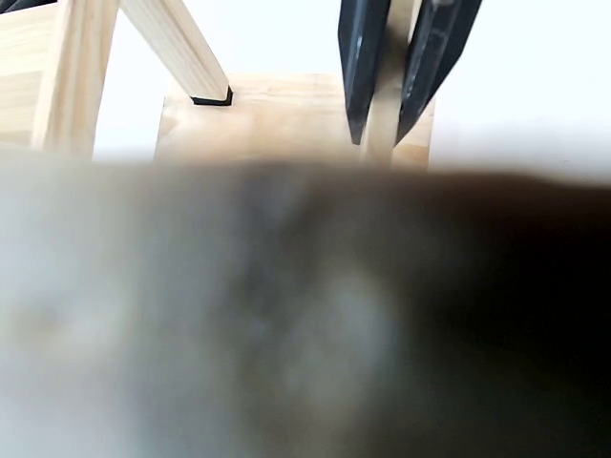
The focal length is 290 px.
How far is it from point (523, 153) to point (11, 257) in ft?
0.93

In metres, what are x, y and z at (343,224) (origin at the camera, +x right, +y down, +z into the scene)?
(0.006, -0.006, 0.067)

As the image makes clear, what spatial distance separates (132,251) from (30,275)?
0.102ft

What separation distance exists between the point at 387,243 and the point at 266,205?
1.21 inches

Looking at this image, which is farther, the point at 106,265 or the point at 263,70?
the point at 263,70

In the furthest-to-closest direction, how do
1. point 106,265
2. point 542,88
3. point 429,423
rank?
point 542,88
point 106,265
point 429,423

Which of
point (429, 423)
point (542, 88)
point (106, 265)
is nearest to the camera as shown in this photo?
point (429, 423)

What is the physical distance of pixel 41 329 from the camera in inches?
2.64

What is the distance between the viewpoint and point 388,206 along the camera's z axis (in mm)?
65

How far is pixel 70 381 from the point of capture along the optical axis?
0.198ft

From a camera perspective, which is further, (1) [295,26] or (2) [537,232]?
(1) [295,26]

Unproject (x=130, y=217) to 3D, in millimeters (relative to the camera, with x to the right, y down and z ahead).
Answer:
(-46, -9, 73)

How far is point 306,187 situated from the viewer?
0.233ft

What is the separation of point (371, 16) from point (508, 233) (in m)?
0.06

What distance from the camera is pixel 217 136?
230mm

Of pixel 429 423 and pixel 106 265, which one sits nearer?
pixel 429 423

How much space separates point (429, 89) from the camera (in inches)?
3.13

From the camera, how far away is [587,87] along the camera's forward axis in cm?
21.2

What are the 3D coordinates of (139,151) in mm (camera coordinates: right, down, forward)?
(-124, -71, 204)

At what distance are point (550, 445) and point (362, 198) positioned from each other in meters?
0.06

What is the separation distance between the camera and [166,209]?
72 millimetres

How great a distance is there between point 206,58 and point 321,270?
198 millimetres

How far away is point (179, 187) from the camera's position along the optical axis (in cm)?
7.6
